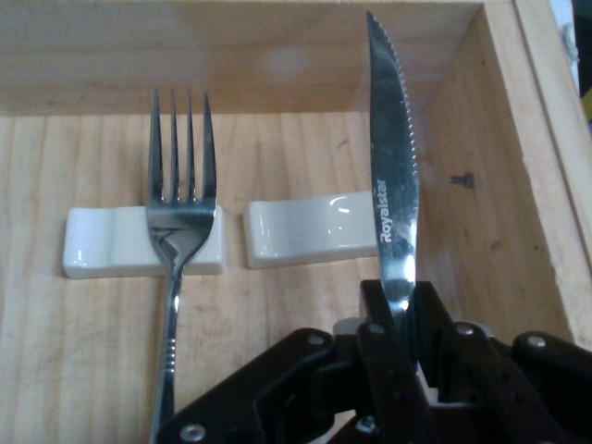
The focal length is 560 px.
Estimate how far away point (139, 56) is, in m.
0.267
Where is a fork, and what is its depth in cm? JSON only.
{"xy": [180, 214], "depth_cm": 26.6}
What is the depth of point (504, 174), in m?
0.239
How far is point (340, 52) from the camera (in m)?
0.278
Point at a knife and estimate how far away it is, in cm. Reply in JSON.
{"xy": [393, 185], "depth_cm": 18.3}
